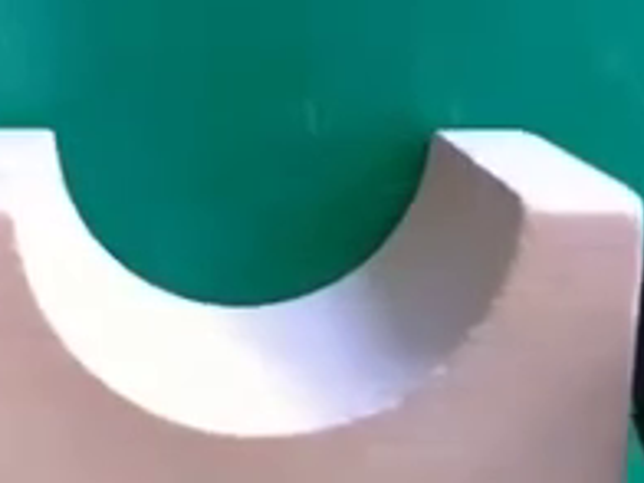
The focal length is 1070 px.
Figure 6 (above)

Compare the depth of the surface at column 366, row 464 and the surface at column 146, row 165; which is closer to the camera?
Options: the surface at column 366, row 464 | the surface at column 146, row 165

the surface at column 366, row 464

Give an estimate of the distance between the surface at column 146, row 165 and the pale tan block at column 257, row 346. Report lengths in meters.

0.02 m

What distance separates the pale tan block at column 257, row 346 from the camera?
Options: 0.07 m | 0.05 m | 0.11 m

0.11 m

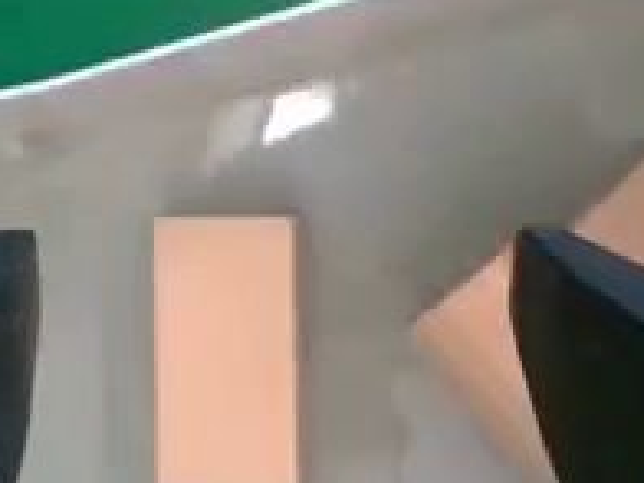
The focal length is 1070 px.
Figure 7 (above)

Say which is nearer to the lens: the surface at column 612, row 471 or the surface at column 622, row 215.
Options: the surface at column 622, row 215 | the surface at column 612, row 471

the surface at column 612, row 471

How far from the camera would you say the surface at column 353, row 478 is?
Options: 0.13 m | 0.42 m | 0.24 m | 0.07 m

0.24 m

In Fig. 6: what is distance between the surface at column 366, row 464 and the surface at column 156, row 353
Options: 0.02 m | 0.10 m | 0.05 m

0.02 m

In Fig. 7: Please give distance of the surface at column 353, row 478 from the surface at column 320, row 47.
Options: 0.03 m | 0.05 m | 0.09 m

0.09 m

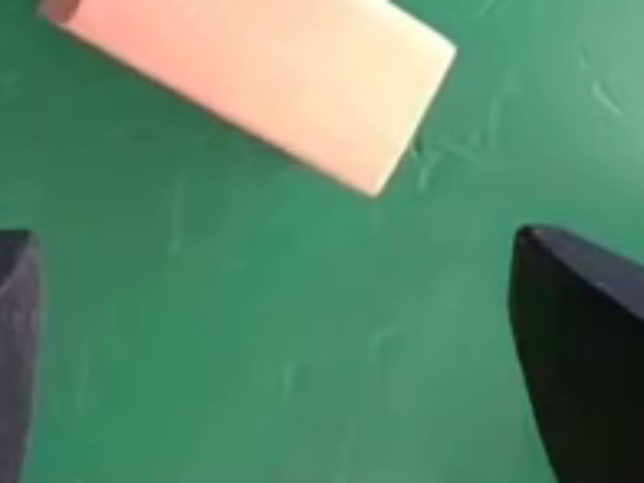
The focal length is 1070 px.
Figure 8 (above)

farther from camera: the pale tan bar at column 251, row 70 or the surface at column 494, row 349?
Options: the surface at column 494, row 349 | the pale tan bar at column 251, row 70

the surface at column 494, row 349

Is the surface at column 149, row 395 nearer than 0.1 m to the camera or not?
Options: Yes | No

No

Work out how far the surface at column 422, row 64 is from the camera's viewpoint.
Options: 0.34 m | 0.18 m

0.18 m

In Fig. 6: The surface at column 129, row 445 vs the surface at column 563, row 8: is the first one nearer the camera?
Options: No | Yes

Yes

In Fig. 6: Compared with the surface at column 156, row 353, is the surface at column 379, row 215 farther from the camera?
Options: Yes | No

Yes

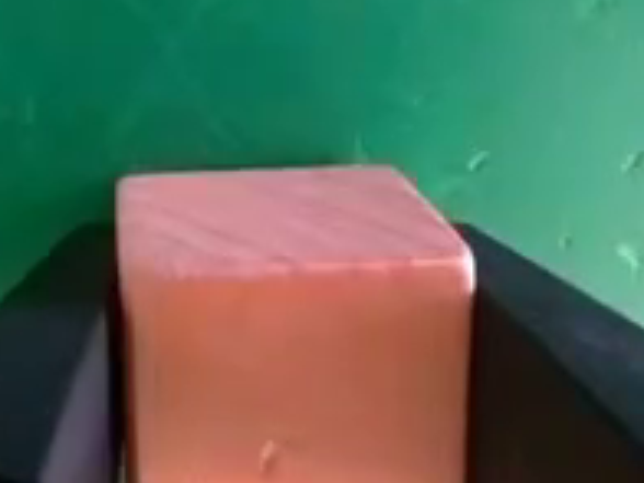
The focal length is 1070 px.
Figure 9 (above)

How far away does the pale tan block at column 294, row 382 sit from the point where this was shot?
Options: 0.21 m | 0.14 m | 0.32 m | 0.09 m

0.09 m

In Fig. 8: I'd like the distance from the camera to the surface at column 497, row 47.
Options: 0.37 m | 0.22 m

0.22 m

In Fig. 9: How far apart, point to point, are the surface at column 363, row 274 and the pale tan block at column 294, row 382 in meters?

0.01 m

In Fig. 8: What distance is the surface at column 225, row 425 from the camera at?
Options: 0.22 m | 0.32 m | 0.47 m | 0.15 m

0.22 m

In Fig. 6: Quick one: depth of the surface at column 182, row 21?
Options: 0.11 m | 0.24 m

0.11 m

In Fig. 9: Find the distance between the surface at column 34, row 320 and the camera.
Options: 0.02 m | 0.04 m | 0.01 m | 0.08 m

0.08 m

